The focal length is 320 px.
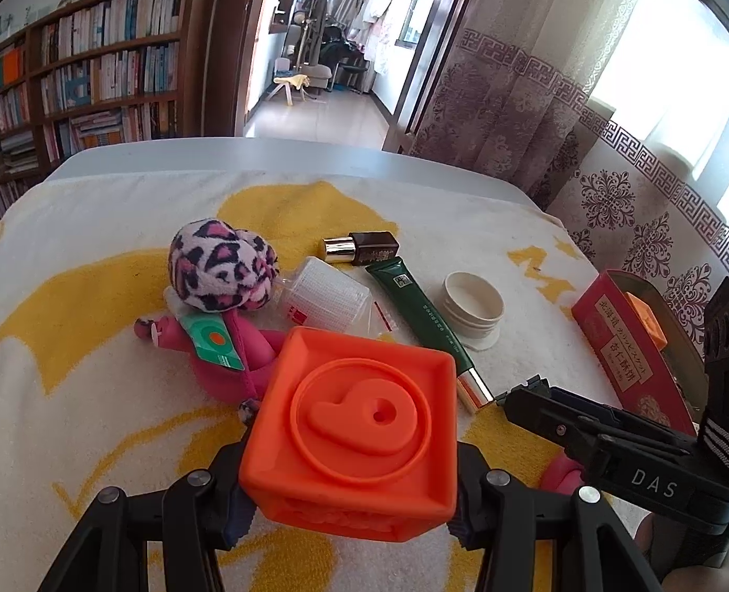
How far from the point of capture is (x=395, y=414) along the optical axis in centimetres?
7.9

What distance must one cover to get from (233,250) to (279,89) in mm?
3560

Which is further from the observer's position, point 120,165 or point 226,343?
point 120,165

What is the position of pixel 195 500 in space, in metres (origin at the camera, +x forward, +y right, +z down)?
(0.059, -0.041, 0.049)

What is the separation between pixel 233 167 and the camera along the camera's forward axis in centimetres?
32.8

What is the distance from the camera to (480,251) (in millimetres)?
312

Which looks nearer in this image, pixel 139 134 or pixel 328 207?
pixel 328 207

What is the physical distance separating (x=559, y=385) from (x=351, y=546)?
0.192 metres

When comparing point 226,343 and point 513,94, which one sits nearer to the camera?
point 226,343

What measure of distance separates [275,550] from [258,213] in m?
0.247

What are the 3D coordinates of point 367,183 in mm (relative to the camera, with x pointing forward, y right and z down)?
(356, 4, -129)

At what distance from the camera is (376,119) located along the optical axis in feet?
10.122

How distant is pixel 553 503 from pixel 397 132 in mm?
1507

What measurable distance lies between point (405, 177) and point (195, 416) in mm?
375

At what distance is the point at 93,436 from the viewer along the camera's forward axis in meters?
0.105

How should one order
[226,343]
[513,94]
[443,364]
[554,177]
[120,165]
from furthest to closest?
[554,177] > [513,94] > [120,165] > [226,343] > [443,364]

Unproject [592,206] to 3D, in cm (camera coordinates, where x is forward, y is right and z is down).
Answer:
(50.1, 44.5, -18.8)

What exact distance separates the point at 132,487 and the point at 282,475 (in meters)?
0.101

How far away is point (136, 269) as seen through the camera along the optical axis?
6.86 inches

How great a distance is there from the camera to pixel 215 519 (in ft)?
0.186

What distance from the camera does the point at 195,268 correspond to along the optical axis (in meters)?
0.112

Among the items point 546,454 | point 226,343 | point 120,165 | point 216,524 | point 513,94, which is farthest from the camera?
point 513,94

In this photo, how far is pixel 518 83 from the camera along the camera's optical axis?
426mm
